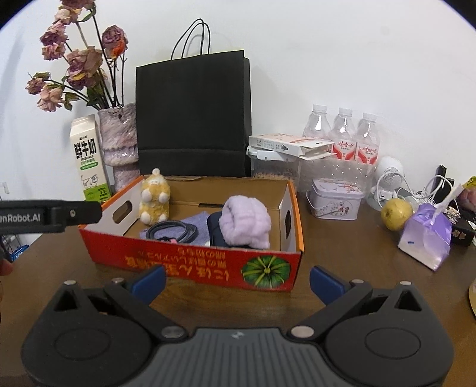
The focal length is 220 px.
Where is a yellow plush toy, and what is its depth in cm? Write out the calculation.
Position in the image: (155, 201)
Edge pixels: (153, 224), (156, 168)
Size in the image = sqrt((156 - 153)^2 + (224 - 168)^2) = 56 px
Actual size: about 10.3 cm
Depth = focal length * actual size / size in the image = 220 * 10.3 / 56 = 40.5 cm
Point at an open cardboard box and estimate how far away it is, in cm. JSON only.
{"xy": [190, 266], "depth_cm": 27.1}
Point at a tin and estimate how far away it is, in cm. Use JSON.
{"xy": [336, 198], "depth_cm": 41.1}
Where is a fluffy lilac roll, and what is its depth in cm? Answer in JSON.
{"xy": [245, 223], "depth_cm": 26.4}
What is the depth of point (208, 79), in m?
0.362
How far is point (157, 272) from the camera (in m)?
0.114
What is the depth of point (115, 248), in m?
0.279
